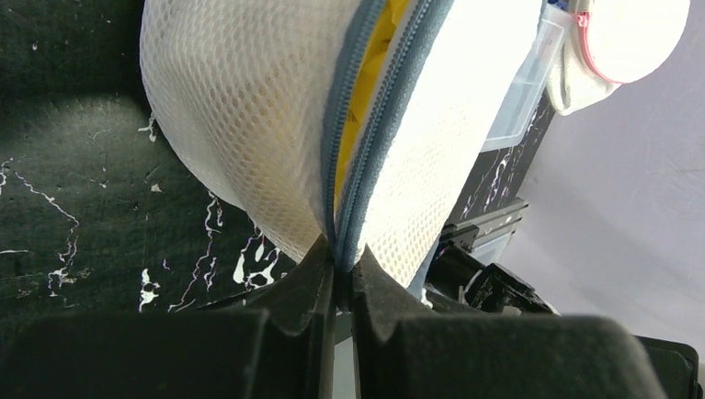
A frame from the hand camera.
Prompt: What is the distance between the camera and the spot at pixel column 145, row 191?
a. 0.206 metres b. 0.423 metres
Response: a. 0.206 metres

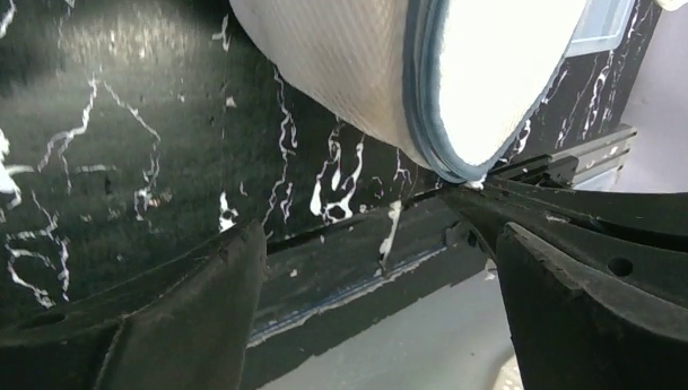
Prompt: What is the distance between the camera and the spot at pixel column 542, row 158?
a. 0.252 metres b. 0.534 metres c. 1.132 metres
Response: b. 0.534 metres

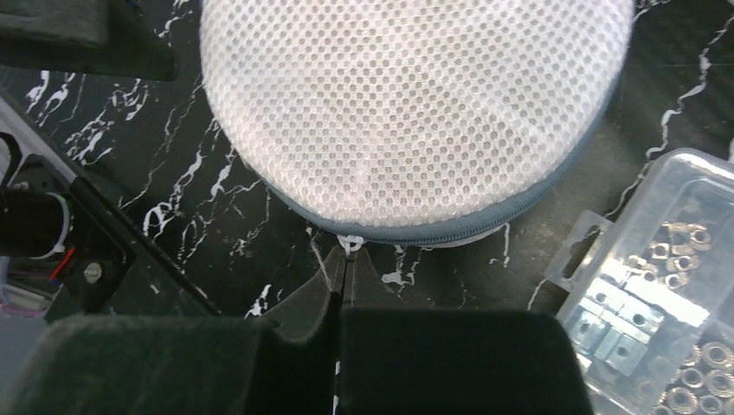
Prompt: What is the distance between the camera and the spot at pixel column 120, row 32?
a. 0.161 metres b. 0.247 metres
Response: a. 0.161 metres

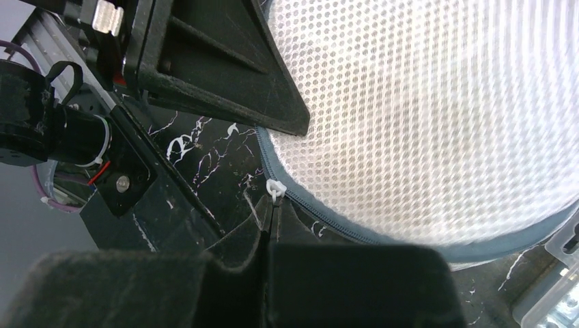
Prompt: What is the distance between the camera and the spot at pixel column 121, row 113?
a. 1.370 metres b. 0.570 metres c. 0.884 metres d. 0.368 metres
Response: d. 0.368 metres

